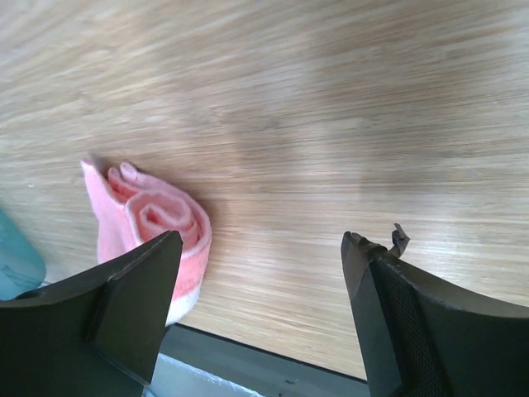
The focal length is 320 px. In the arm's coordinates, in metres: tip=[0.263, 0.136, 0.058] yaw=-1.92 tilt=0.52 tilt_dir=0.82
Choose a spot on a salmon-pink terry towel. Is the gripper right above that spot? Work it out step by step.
Salmon-pink terry towel: at (136, 206)
Spot straight below the gripper: (298, 185)
Gap right in the picture ≈ -0.101 m
Gap up in the picture ≈ -0.033 m
Picture right, in the arm's axes = (cos(yaw), sin(yaw)) = (cos(-1.92), sin(-1.92)) = (-0.342, -0.940)
Picture up, in the arm's axes = (-sin(yaw), cos(yaw)) = (0.940, -0.342)
Move = gap right × picture right + gap up × picture up = -0.101 × (-0.342, -0.940) + (-0.033) × (0.940, -0.342) = (0.004, 0.106) m
Target = tip + move = (0.263, 0.136) + (0.004, 0.106) = (0.267, 0.242) m
Length of the move = √(0.004² + 0.106²) = 0.106 m
Lined up (within 0.02 m)? 0.106 ≥ 0.02, so no
